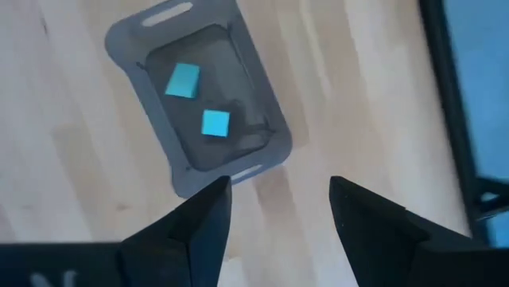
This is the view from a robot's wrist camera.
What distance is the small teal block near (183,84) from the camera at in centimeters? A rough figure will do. 31 centimeters
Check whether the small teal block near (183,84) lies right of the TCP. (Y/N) N
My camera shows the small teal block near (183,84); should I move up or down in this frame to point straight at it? up
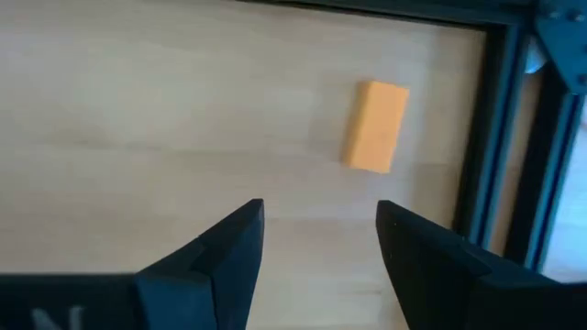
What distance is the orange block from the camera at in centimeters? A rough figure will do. 20 centimeters
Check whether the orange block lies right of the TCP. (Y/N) Y
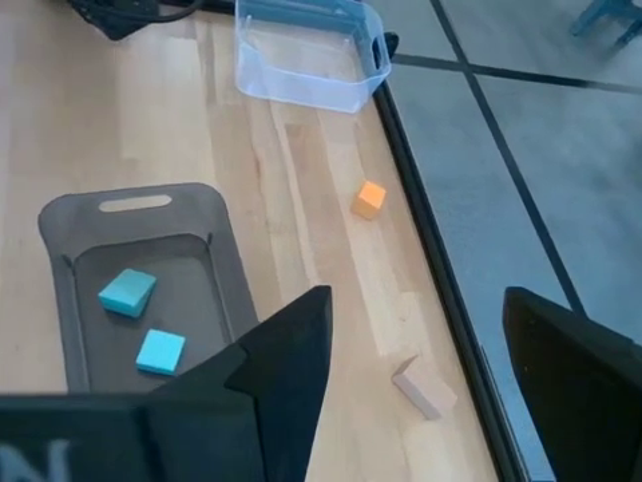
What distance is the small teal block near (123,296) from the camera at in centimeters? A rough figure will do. 37 centimeters
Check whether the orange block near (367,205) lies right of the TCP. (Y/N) N
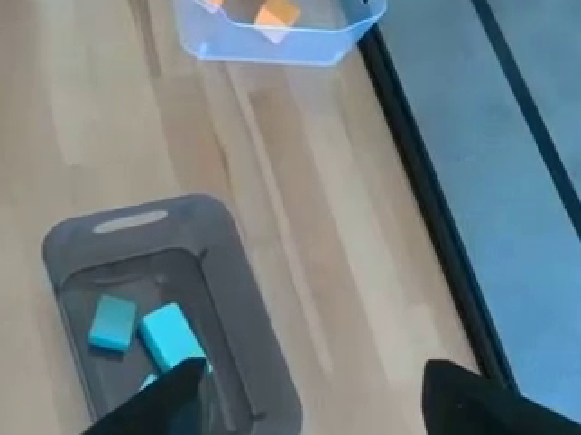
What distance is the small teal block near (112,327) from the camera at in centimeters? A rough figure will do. 45 centimeters
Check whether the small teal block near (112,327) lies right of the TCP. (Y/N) N
